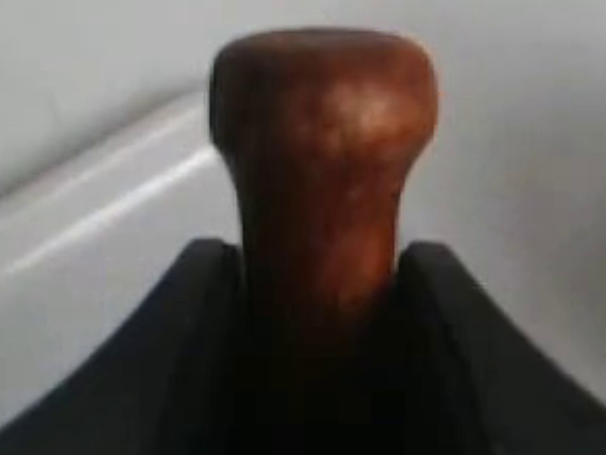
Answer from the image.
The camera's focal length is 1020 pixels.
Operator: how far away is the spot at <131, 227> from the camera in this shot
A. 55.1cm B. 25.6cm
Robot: B
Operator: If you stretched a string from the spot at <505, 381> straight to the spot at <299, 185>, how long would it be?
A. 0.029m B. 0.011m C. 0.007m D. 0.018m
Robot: A
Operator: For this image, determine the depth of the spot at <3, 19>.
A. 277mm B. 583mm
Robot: A
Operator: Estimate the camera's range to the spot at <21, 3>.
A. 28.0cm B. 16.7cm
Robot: A
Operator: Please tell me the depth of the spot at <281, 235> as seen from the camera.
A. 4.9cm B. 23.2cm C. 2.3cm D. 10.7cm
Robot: D
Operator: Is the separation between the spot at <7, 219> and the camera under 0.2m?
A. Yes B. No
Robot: B
